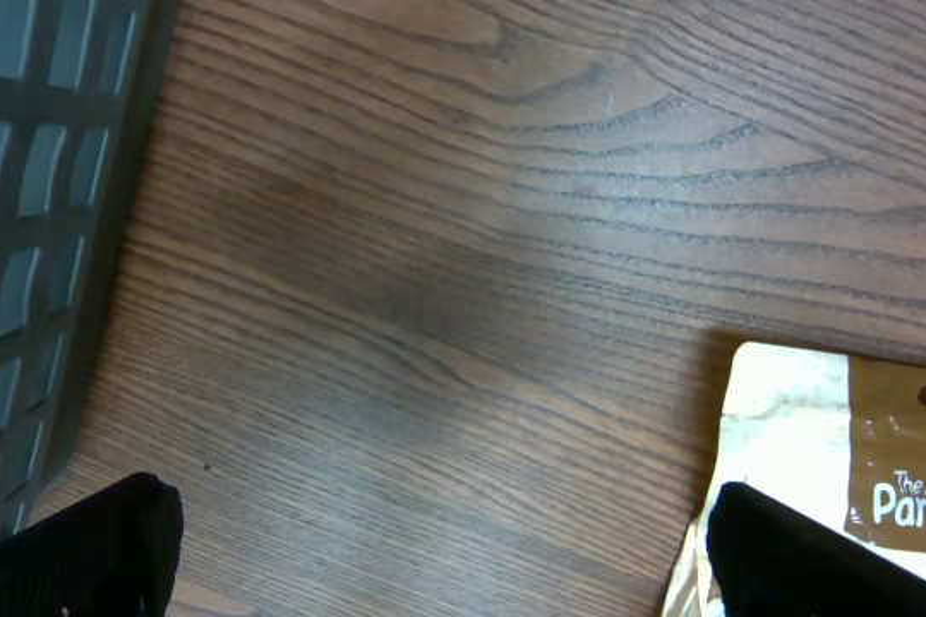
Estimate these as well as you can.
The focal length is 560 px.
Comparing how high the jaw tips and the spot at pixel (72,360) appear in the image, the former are lower.
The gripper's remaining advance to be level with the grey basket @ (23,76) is 2.8 in.
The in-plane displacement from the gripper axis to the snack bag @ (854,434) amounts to 5.9 in to the right and 2.1 in down.
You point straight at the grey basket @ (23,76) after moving 3.9 in to the left and 2.5 in up.
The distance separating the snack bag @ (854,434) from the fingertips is 7.1 in.
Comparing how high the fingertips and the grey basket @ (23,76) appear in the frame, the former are lower.
